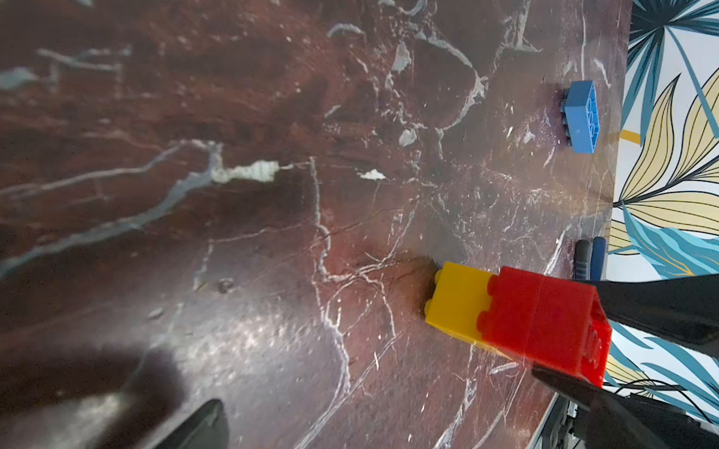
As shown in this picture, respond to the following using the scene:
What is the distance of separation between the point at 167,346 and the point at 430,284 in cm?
12.6

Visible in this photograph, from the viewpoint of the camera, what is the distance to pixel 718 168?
53.0 cm

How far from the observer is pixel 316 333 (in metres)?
0.14

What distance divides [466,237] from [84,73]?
18.6 centimetres

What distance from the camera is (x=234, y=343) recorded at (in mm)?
119

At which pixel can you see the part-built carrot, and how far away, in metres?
[519,318], 0.142 metres

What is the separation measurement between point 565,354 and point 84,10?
16.4cm

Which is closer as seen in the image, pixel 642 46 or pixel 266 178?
pixel 266 178

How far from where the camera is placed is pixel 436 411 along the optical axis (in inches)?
8.63

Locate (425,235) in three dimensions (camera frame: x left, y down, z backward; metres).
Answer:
(-0.035, 0.005, -0.186)

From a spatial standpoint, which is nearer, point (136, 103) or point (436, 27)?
point (136, 103)

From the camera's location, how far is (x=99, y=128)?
89 mm

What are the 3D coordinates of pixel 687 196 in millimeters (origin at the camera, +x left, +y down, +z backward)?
(-577, -46, -567)

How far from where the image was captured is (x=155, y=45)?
3.66 inches

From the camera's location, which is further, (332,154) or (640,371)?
(640,371)

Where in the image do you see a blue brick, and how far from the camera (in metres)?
[581,116], 0.315 metres

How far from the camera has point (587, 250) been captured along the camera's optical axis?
42.8 centimetres

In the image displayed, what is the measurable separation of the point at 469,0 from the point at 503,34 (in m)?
0.05

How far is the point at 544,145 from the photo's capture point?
0.30 m
